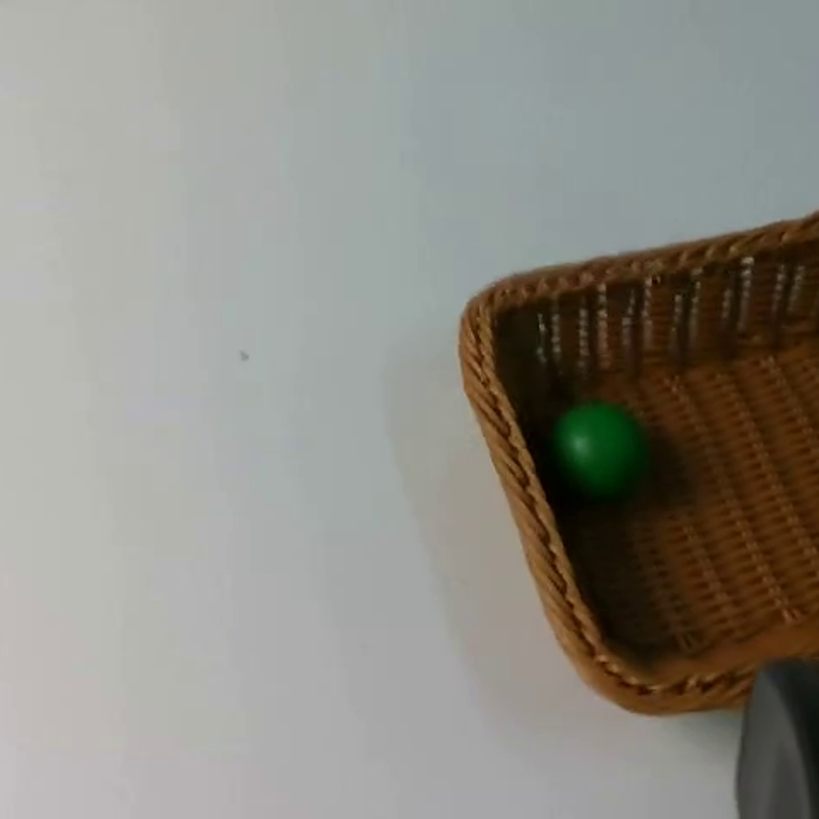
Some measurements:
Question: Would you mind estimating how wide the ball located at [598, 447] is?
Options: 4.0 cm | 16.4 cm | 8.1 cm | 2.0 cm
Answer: 4.0 cm

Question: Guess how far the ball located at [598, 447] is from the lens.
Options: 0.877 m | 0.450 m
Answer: 0.450 m

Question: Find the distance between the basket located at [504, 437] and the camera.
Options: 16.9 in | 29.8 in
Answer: 16.9 in

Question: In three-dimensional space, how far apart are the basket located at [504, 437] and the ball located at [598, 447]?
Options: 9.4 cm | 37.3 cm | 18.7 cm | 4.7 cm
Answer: 4.7 cm

